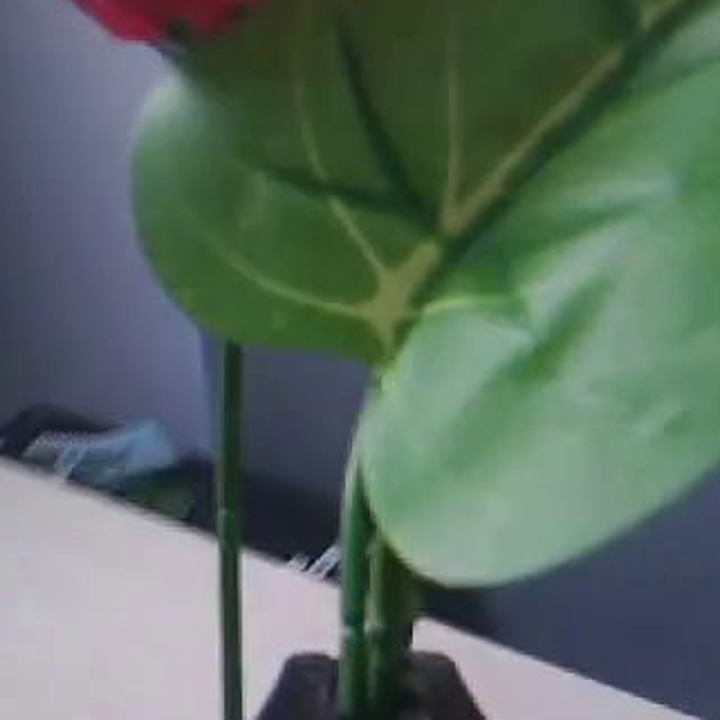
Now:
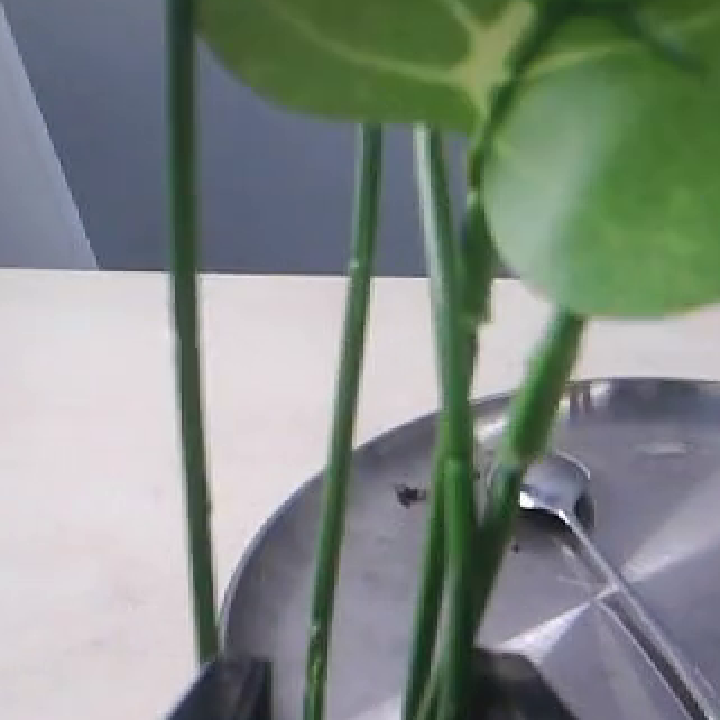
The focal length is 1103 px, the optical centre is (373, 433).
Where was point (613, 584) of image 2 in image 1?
out of view
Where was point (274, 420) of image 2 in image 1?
out of view
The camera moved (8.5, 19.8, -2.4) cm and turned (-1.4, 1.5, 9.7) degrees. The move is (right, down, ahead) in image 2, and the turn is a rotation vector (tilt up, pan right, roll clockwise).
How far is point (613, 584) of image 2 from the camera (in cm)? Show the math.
In image 1: out of view, so can't triangulate
Estimated depth ≈ 38.6 cm
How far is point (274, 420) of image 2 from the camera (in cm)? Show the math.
In image 1: out of view, so can't triangulate
Estimated depth ≈ 54.7 cm
